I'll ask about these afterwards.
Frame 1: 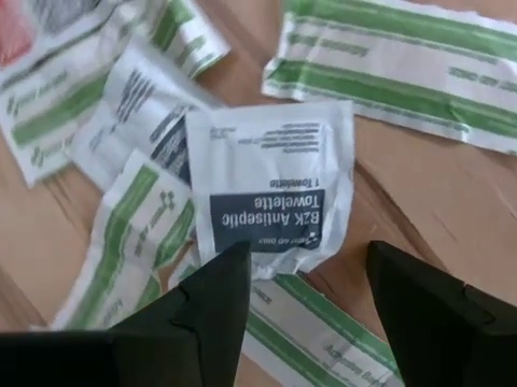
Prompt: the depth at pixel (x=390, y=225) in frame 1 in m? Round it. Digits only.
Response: 0.10

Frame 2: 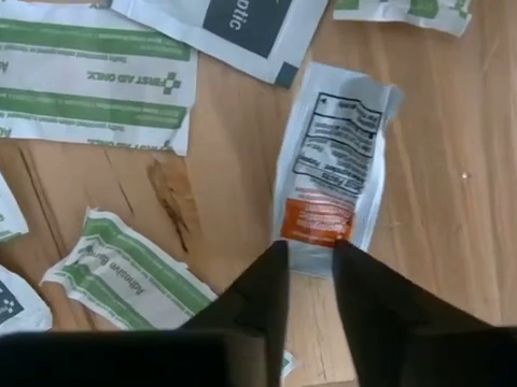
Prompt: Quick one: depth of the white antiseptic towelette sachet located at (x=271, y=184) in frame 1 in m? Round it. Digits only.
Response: 0.10

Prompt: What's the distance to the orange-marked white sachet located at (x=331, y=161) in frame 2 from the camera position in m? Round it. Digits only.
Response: 0.09

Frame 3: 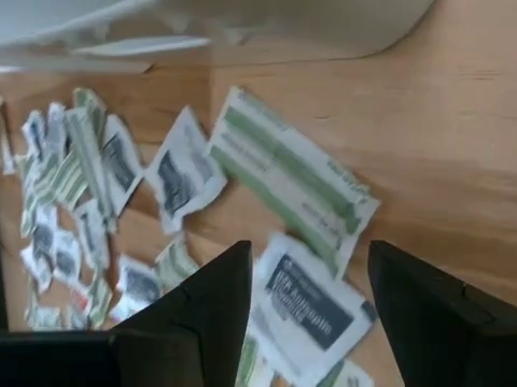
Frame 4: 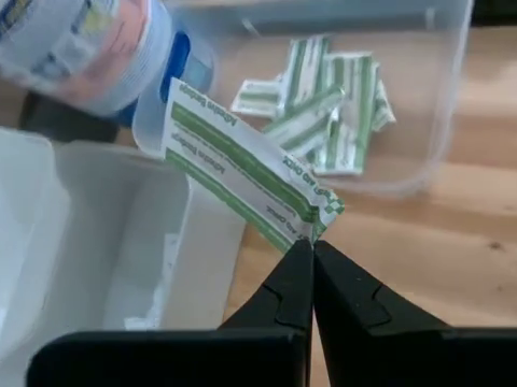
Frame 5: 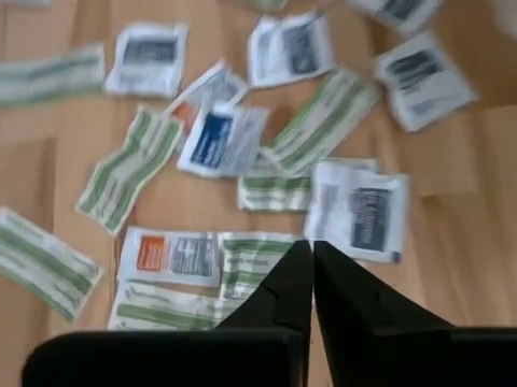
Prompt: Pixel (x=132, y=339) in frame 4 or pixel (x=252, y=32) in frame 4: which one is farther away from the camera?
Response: pixel (x=252, y=32) in frame 4

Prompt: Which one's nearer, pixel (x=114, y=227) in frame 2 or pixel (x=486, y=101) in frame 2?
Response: pixel (x=486, y=101) in frame 2

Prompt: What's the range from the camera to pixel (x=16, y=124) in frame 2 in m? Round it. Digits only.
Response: 0.10

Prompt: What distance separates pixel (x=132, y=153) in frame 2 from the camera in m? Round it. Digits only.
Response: 0.10

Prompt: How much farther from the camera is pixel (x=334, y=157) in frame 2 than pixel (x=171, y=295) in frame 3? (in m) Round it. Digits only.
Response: 0.02

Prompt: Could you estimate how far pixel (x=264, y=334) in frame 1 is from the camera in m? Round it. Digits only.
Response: 0.11

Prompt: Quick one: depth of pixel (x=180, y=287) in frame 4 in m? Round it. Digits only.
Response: 0.21

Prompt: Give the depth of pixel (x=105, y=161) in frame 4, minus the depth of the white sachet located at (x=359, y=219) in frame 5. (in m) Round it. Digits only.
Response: 0.08

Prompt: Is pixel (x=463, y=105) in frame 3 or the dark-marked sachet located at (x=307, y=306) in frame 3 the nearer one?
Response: pixel (x=463, y=105) in frame 3

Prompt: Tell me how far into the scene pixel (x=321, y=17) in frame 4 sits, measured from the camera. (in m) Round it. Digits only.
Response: 0.26

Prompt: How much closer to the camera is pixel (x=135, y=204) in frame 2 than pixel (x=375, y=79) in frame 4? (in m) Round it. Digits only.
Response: 0.12

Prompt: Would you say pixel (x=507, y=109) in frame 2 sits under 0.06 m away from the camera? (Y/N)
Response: N

